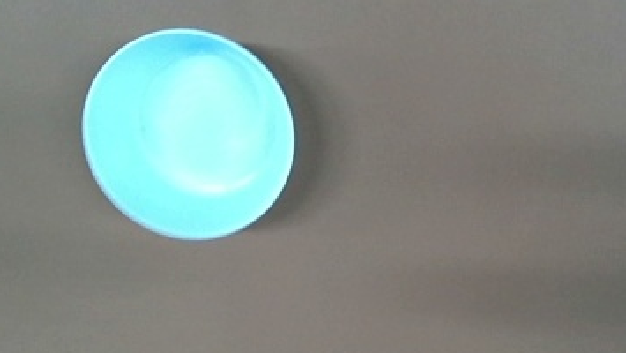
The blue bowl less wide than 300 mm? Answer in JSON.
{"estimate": true}
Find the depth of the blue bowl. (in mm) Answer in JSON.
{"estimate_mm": 418}
